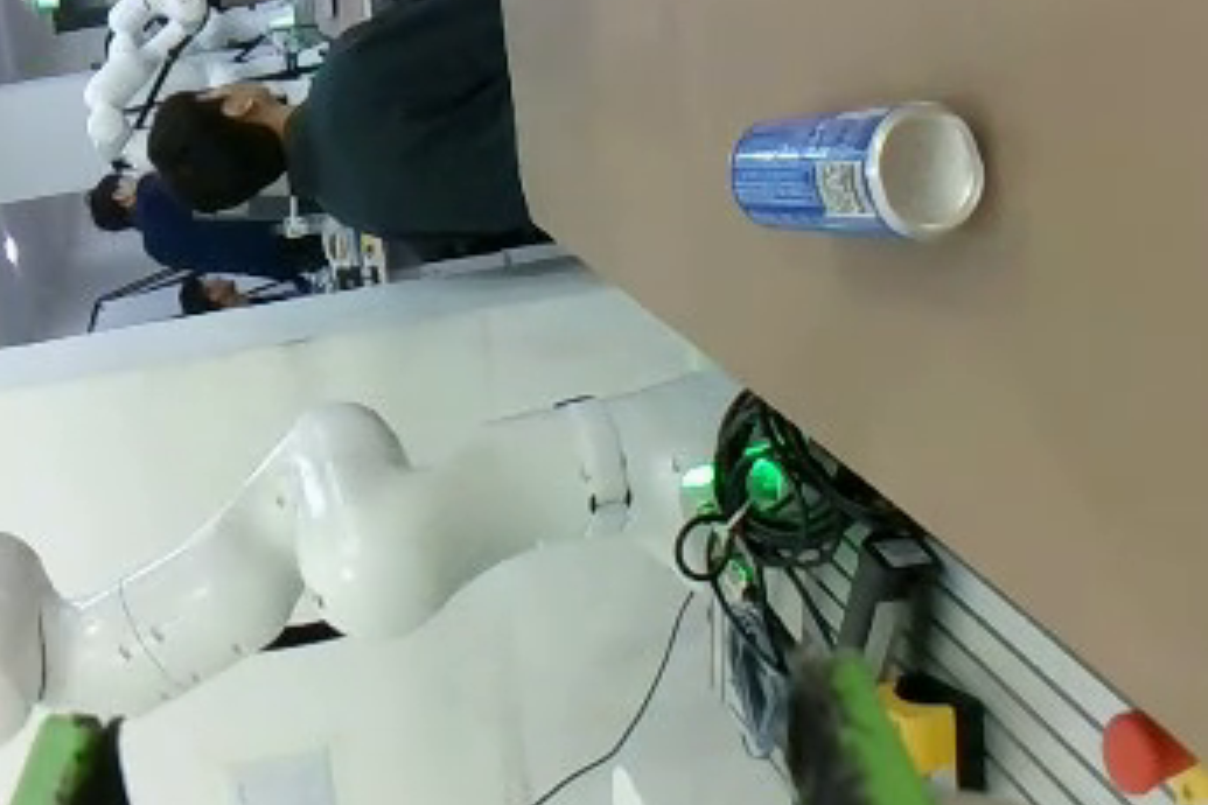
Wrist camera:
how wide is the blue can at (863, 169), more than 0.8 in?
yes

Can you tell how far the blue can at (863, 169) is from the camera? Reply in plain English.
The camera is separated from the blue can at (863, 169) by 45.2 cm.

